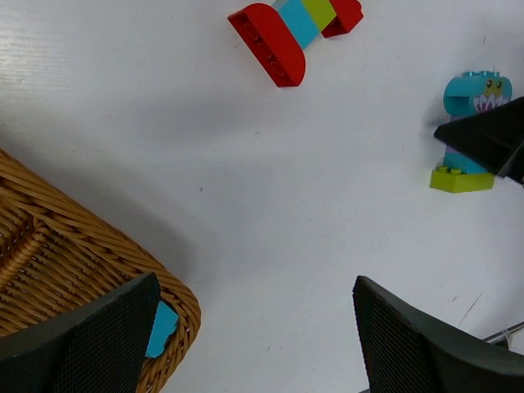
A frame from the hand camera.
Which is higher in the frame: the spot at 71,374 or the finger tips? the finger tips
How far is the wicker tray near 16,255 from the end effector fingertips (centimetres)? 14.1 cm
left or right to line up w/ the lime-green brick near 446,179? right
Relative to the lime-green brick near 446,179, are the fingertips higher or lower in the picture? lower
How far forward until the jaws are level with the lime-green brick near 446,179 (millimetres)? 222 mm
